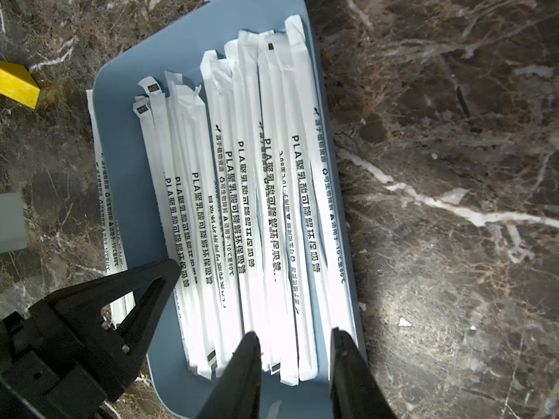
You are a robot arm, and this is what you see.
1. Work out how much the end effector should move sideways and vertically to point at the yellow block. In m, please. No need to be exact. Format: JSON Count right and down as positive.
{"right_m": -0.33, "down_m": -0.06}
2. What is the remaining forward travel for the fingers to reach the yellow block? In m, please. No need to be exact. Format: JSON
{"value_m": 0.25}
